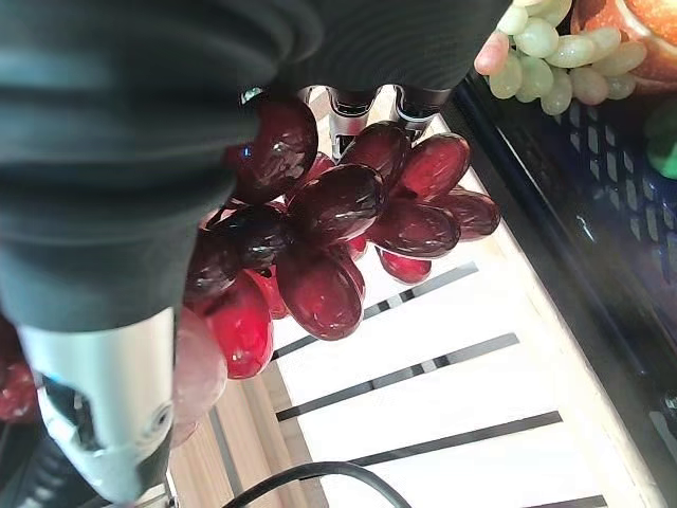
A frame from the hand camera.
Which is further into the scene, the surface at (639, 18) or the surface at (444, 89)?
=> The surface at (639, 18).
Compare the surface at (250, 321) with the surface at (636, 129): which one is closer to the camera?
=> The surface at (250, 321).
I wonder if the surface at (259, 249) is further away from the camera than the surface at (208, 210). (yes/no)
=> Yes.
